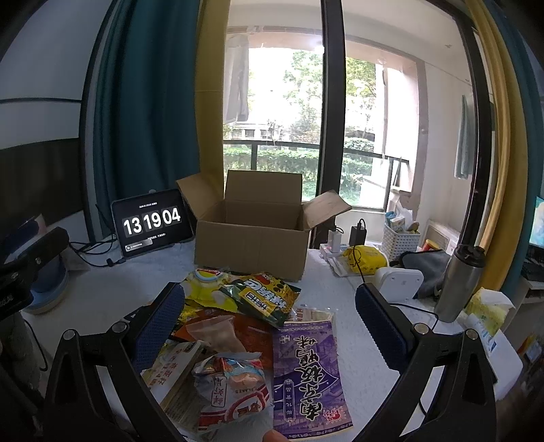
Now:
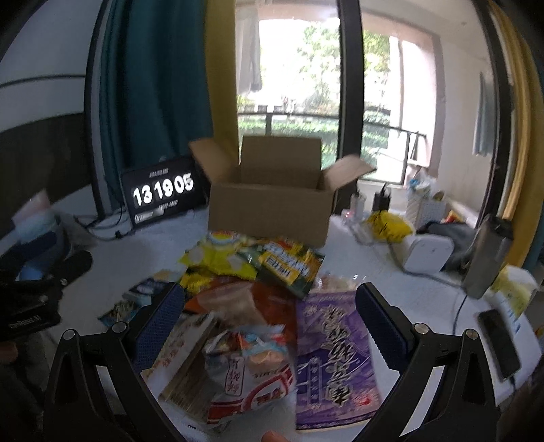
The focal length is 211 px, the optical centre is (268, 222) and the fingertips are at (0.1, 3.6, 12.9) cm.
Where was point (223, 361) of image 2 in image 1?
[209, 380]
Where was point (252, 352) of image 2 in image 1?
[233, 373]
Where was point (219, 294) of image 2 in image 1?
[205, 325]
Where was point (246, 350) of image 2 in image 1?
[228, 371]
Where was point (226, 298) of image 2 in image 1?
[211, 328]
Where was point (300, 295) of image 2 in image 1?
[276, 326]
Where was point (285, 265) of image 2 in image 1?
[263, 299]
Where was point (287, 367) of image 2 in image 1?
[263, 386]
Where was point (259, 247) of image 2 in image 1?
[240, 283]
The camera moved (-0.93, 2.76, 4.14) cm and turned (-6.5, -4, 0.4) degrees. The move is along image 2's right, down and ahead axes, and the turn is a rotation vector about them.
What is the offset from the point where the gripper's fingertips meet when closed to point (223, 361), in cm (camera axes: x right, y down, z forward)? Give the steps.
In image 1: (209, 380)
Lens distortion: too large to triangulate
Depth ≈ 14.7 cm
Right of the camera ≈ -3.8 cm
Down from the camera ≈ 11.8 cm
From the fingertips = (right, down, depth) - fingertips = (-3.8, 11.8, 14.7) - (0.1, 3.6, 12.9) = (-3.9, 8.2, 1.8) cm
Would closing now pinch that exact spot? no
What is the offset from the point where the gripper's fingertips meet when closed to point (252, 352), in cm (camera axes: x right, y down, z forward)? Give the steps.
In image 1: (233, 373)
Lens distortion: too large to triangulate
Depth ≈ 16.0 cm
Right of the camera ≈ -1.4 cm
Down from the camera ≈ 11.5 cm
From the fingertips = (right, down, depth) - fingertips = (-1.4, 11.5, 16.0) - (0.1, 3.6, 12.9) = (-1.5, 7.9, 3.1) cm
Would closing now pinch that exact spot? no
